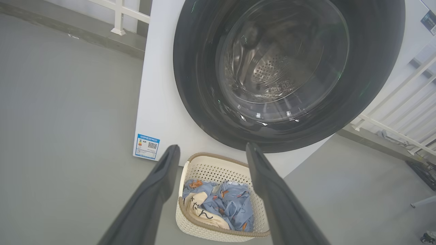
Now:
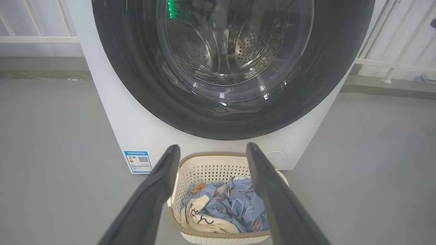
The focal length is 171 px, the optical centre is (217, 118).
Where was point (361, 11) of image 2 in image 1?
[378, 84]
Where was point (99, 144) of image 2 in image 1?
[99, 116]
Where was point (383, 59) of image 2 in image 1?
hidden
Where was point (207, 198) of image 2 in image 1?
[206, 195]
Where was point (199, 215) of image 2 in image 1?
[200, 209]
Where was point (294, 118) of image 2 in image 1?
[299, 145]
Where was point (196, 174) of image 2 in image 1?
[196, 171]
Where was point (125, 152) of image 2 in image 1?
[138, 135]
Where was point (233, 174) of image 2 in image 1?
[228, 178]
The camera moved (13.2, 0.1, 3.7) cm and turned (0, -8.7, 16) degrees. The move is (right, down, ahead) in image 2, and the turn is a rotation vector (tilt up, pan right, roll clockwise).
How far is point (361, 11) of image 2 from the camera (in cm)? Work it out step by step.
Match in image 1: (378, 84)
Lens distortion: too large to triangulate
Depth: about 26.9 cm
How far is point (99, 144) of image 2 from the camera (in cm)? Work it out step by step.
Match in image 1: (99, 116)
Lens distortion: small
Corrected for the turn = (99, 116) rotated by (0, 8.7, -16) degrees = (137, 143)
Parallax in x = 137 - 99 = 38 px
Pixels from centre = 137 - 217 = -80 px
Depth = (focal length * move right - pixels from centre * move ahead) / parallax = (171 * 13.2 - (-80) * 3.7) / 38 = (2257.2 - (-296)) / 38 = 2553.2 / 38 = 67.2 cm
